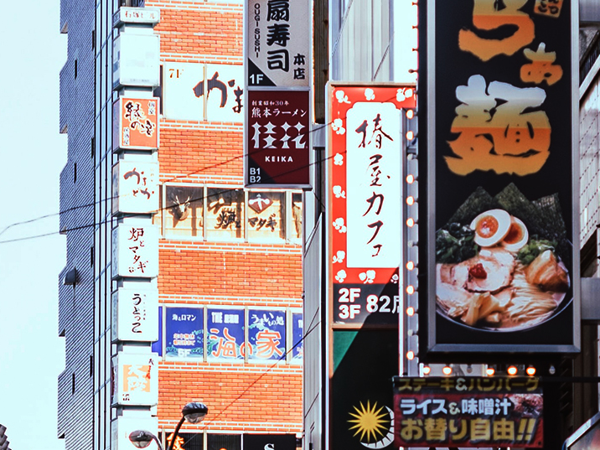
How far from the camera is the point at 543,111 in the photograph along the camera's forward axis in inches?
631

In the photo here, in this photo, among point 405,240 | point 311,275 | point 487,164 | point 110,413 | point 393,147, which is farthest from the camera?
point 110,413

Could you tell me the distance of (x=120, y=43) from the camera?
66.5 meters

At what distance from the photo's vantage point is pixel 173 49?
71.5 metres

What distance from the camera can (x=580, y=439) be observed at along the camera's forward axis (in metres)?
17.0

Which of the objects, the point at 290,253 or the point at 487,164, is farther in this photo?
the point at 290,253

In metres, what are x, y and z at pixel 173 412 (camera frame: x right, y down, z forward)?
(-4.85, 7.22, 68.04)

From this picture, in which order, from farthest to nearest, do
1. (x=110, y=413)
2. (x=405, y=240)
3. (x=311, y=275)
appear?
(x=110, y=413)
(x=311, y=275)
(x=405, y=240)

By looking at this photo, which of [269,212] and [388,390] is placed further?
[269,212]

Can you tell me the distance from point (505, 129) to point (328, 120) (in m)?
12.1

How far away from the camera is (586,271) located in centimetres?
1929

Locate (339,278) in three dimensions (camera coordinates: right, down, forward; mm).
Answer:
(641, 863, 28466)

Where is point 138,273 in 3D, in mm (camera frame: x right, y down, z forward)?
(-5906, 1780, 64790)

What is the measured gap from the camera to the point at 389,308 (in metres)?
28.1

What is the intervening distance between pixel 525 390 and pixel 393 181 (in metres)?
11.6

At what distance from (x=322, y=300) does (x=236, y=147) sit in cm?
3633

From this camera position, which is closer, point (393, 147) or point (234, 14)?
point (393, 147)

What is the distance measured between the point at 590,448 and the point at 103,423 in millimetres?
55879

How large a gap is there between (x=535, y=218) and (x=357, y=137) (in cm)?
1185

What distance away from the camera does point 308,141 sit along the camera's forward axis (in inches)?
1243

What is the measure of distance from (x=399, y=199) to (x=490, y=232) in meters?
11.7

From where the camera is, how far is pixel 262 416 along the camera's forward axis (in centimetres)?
6864

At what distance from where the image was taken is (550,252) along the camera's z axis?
15885mm
